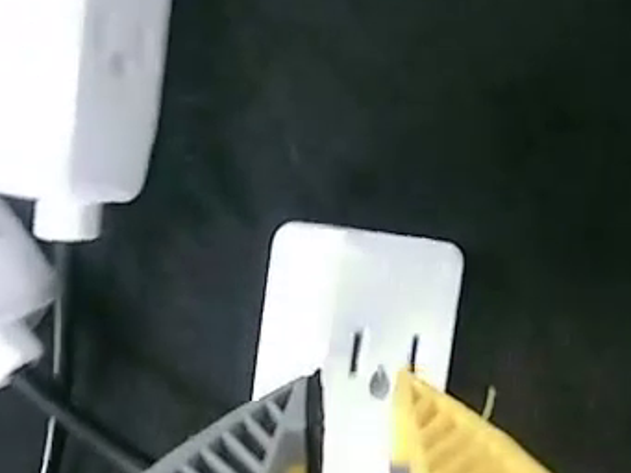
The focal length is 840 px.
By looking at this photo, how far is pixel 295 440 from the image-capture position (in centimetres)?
11.1

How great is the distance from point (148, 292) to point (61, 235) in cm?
2.5

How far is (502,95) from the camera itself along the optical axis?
6.13 inches

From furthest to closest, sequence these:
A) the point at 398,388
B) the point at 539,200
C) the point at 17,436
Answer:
the point at 17,436, the point at 539,200, the point at 398,388

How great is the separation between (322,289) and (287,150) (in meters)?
0.03

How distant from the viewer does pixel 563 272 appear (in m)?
0.15

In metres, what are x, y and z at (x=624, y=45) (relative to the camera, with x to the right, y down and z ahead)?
(0.056, -0.035, 0.151)

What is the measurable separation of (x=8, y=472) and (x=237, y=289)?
0.06 meters

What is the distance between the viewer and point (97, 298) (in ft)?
0.57

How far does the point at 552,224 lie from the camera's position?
155 mm

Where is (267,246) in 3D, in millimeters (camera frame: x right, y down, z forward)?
(-9, 2, 166)

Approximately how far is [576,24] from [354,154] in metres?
0.05

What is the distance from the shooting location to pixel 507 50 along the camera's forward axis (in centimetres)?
15.5

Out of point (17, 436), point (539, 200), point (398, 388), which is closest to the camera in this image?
point (398, 388)

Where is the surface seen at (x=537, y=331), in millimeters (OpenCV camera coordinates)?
(42, 18, 157)

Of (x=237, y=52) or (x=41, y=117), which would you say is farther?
(x=237, y=52)

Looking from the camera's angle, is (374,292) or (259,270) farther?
(259,270)

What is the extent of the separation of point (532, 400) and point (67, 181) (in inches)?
3.67

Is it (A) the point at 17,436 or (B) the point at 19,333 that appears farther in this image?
(A) the point at 17,436

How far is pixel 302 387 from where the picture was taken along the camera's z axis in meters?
0.12

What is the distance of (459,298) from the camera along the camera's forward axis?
0.522 ft

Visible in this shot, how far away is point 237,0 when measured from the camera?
0.540 ft

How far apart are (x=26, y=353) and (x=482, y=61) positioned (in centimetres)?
10.0
